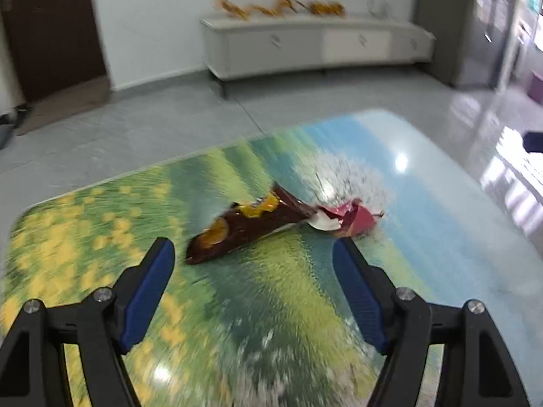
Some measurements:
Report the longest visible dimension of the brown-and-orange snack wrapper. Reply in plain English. The object referred to as the brown-and-orange snack wrapper is roughly 0.10 metres long.
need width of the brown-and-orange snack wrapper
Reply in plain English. Measured across, the brown-and-orange snack wrapper comes to 0.03 metres.
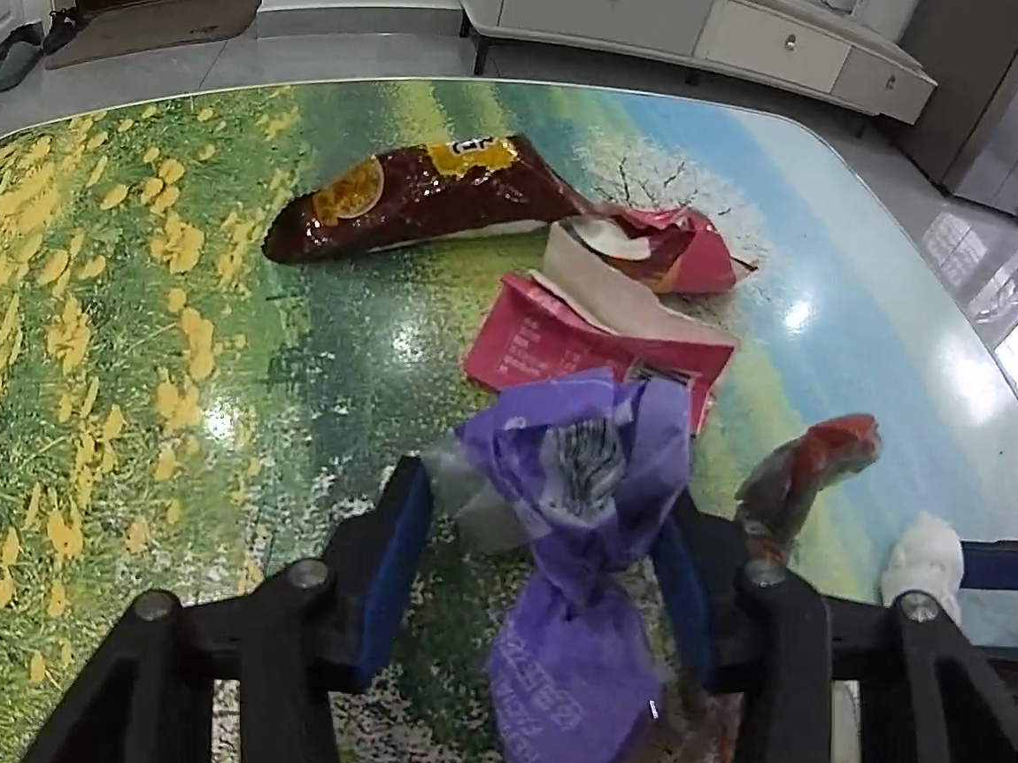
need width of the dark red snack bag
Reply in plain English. Measured across, the dark red snack bag comes to 0.03 metres.
